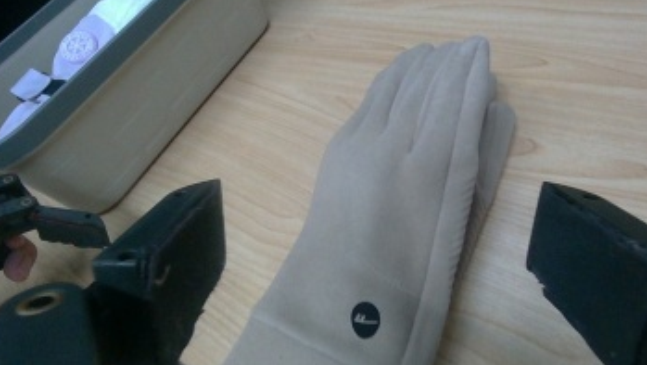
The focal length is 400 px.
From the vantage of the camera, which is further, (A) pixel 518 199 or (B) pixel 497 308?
(A) pixel 518 199

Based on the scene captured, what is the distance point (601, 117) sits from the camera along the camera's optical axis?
0.20 meters

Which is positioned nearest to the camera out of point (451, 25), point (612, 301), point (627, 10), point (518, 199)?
point (612, 301)

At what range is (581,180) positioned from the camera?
189mm

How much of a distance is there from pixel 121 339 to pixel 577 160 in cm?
20.9

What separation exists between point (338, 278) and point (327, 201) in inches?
1.88

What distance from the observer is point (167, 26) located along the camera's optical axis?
0.31 m

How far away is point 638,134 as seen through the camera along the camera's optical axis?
7.53 inches

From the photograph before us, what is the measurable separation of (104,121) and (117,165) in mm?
36

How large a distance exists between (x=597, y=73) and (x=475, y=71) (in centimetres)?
7.1

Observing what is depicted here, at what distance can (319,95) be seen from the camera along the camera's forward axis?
304 mm

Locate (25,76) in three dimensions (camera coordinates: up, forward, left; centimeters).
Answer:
(9.0, 34.8, 25.2)

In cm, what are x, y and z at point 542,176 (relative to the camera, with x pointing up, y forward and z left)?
(0.3, 19.8, -11.0)

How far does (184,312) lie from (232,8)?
32.8 centimetres

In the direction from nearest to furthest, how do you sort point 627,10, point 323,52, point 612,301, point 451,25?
point 612,301
point 627,10
point 451,25
point 323,52

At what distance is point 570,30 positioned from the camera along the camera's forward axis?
0.25 meters

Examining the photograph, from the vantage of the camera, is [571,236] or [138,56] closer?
[571,236]

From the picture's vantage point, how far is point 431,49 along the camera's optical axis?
0.26m

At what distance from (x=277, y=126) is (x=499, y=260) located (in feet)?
0.60

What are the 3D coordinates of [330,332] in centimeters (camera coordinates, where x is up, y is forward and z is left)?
(-7.0, 18.7, -0.4)

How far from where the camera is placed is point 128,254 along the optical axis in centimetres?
6.7

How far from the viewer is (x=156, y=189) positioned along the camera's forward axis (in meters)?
0.31

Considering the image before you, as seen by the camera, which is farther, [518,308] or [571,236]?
[518,308]
